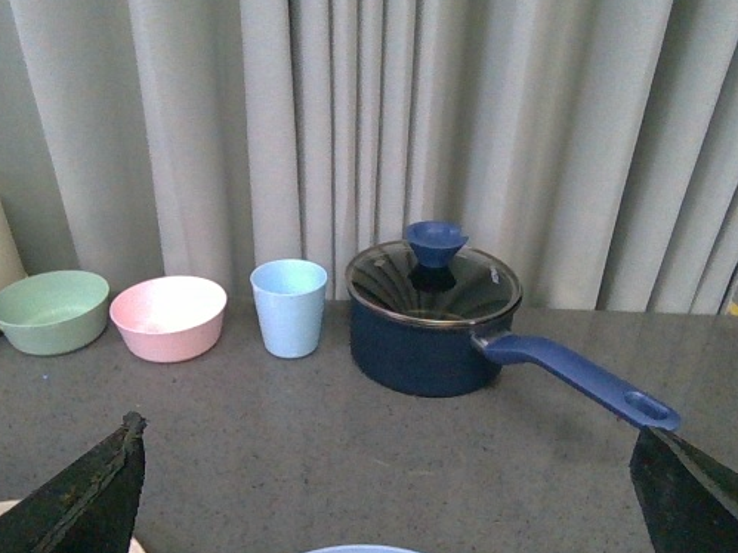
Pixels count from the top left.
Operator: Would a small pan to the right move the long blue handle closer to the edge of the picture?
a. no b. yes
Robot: a
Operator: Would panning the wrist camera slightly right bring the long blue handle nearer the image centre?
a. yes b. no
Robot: a
